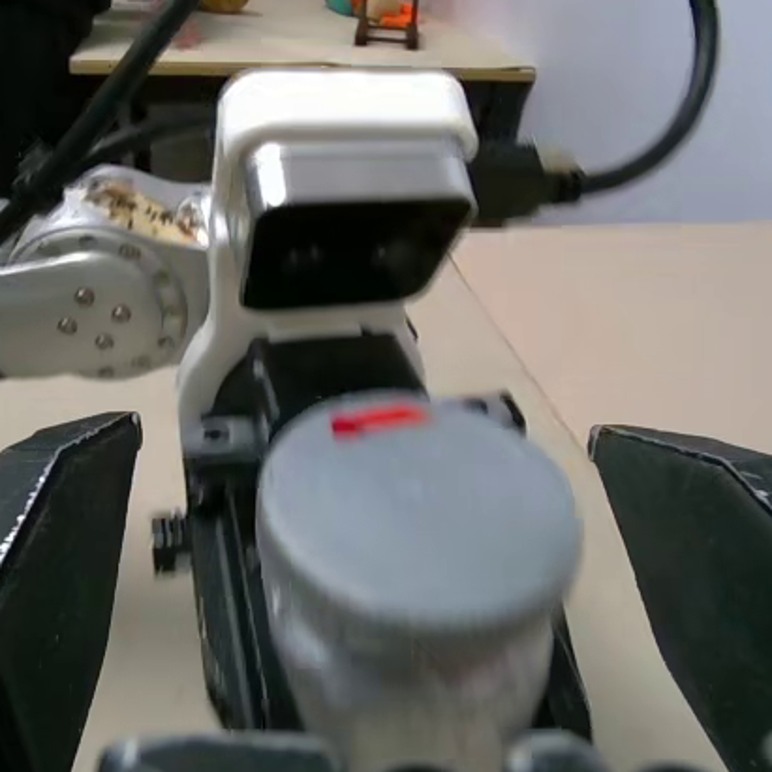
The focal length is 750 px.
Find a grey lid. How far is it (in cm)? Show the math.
Position in the image: (436, 526)
Edges: (258, 513), (575, 513)
Span in the image = 575 - 258 = 317 px
Physical span ≈ 4.4 cm
Depth = focal length * physical span / span in the image = 750 * 4.4 / 317 = 10.4 cm
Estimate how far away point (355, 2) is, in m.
1.31
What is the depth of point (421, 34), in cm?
130.1
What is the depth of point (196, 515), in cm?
14.7
